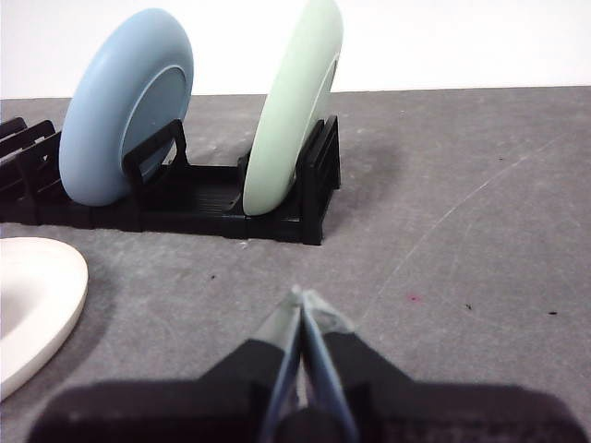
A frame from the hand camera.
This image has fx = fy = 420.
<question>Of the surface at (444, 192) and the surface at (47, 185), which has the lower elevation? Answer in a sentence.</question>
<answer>The surface at (444, 192) is lower.</answer>
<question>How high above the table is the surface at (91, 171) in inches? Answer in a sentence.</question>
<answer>It's 3.1 inches up.</answer>
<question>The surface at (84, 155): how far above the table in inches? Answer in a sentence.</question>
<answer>It's 3.9 inches up.</answer>
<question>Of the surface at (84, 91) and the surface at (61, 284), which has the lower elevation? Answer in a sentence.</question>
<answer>It's the surface at (61, 284).</answer>
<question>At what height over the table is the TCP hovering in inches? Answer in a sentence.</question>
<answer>I'd estimate 4.9 inches.</answer>
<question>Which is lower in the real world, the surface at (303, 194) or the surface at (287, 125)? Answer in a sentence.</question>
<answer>It's the surface at (303, 194).</answer>
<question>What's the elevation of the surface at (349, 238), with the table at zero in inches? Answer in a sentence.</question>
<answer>It's 0.0 inches up.</answer>
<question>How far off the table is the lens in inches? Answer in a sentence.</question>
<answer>The camera is at 8.6 inches.</answer>
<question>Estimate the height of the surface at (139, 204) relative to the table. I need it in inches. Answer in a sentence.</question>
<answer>It's 1.1 inches up.</answer>
